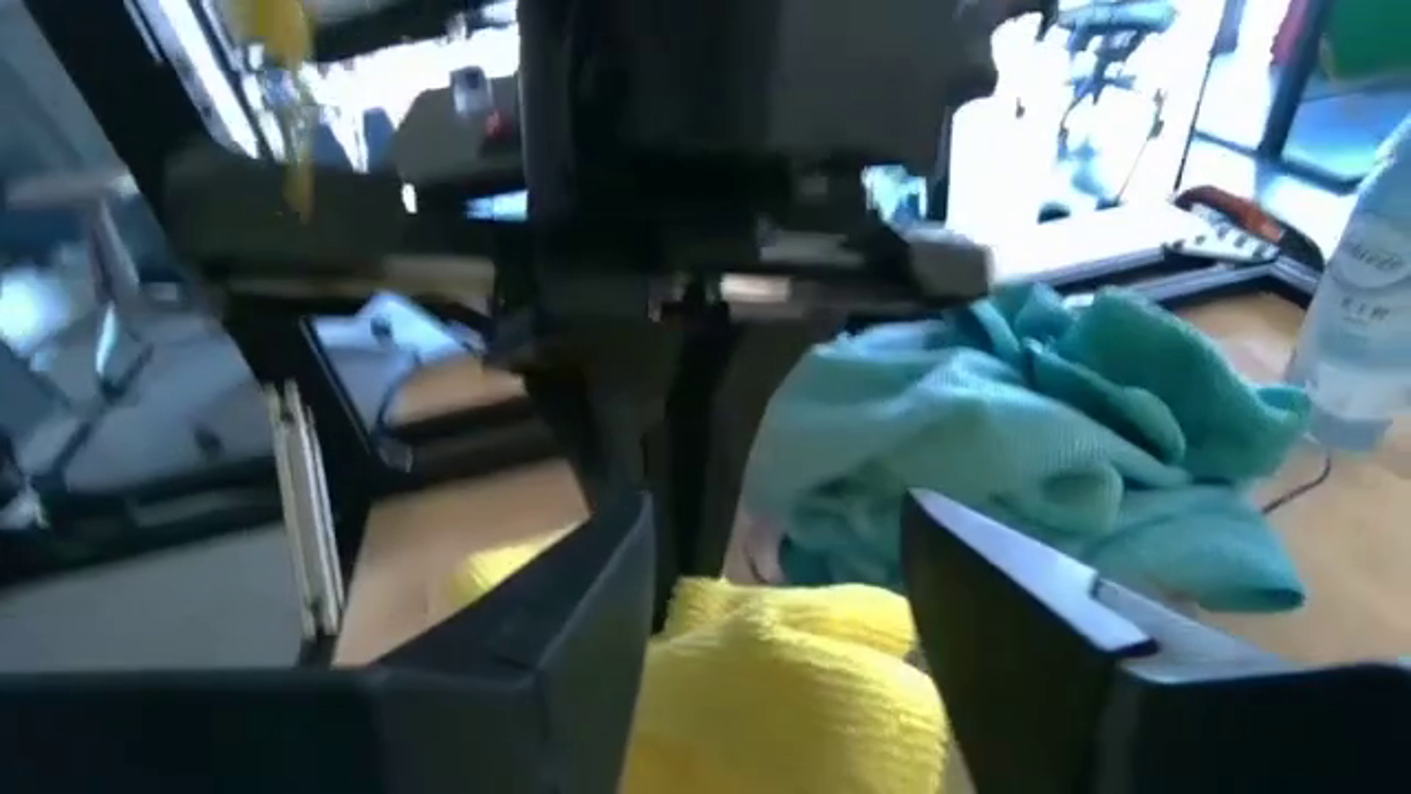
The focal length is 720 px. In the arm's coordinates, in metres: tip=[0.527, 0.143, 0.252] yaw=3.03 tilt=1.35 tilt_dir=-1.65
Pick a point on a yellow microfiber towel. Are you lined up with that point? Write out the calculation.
Yellow microfiber towel: at (785, 702)
Where the gripper would land, going straight down: (809, 693)
Offset right in the picture ≈ -0.004 m
Offset up in the picture ≈ 0.001 m
Picture right, in the arm's axes = (cos(yaw), sin(yaw)) = (cos(3.03), sin(3.03)) = (-0.994, 0.111)
Picture up, in the arm's axes = (-sin(yaw), cos(yaw)) = (-0.111, -0.994)
Move = offset right × picture right + offset up × picture up = -0.004 × (-0.994, 0.111) + 0.001 × (-0.111, -0.994) = (0.004, -0.001) m
New position = tip + move = (0.527, 0.143) + (0.004, -0.001) = (0.531, 0.142) m
Distance to move = √(0.004² + (-0.001)²) = 0.004 m
Lined up (within 0.02 m)? 0.004 < 0.02, so yes
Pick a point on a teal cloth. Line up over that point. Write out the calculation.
Teal cloth: at (1074, 417)
Where the gripper would land, going straight down: (809, 693)
Offset right in the picture ≈ 0.119 m
Offset up in the picture ≈ 0.154 m
Picture right, in the arm's axes = (cos(yaw), sin(yaw)) = (cos(3.03), sin(3.03)) = (-0.994, 0.111)
Picture up, in the arm's axes = (-sin(yaw), cos(yaw)) = (-0.111, -0.994)
Move = offset right × picture right + offset up × picture up = 0.119 × (-0.994, 0.111) + 0.154 × (-0.111, -0.994) = (-0.135, -0.140) m
New position = tip + move = (0.527, 0.143) + (-0.135, -0.140) = (0.392, 0.003) m
Distance to move = √((-0.135)² + (-0.140)²) = 0.194 m
Lined up before moving (within 0.02 m)? 0.194 ≥ 0.02, so no
